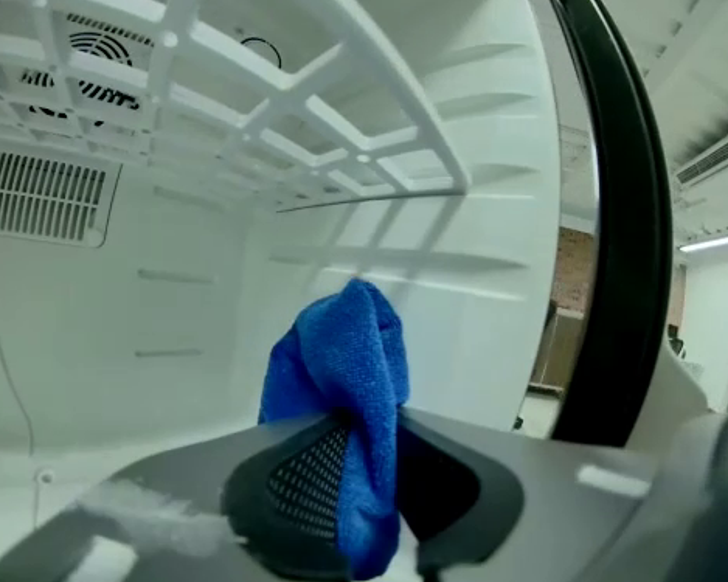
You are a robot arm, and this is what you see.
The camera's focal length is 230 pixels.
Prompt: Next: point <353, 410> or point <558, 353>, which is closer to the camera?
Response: point <353, 410>

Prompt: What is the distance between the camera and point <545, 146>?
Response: 7.3 centimetres

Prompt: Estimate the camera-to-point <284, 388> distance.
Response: 10.2 centimetres

